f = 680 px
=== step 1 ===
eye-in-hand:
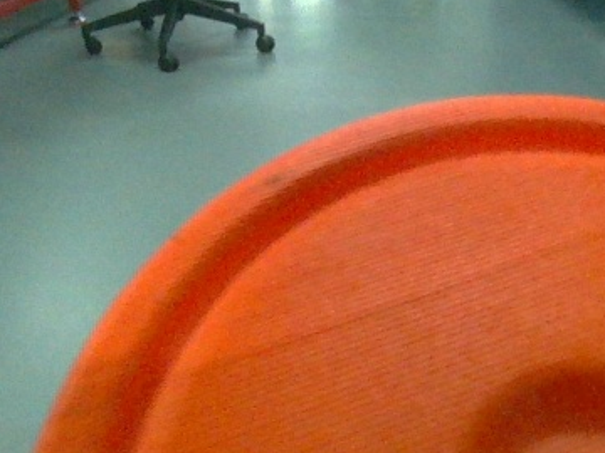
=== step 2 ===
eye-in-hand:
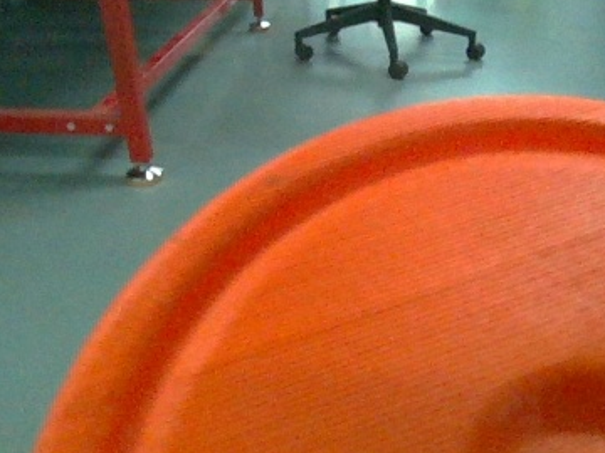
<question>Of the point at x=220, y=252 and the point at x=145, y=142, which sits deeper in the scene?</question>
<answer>point at x=145, y=142</answer>
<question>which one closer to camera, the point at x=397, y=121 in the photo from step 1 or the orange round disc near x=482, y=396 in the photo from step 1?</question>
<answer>orange round disc near x=482, y=396 in the photo from step 1</answer>
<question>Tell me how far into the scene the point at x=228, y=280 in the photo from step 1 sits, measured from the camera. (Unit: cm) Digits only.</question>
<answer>10.7</answer>
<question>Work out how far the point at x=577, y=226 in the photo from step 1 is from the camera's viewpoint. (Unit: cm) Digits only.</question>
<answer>10.3</answer>
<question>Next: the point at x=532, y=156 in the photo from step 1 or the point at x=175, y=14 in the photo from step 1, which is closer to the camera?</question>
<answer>point at x=532, y=156 in the photo from step 1</answer>
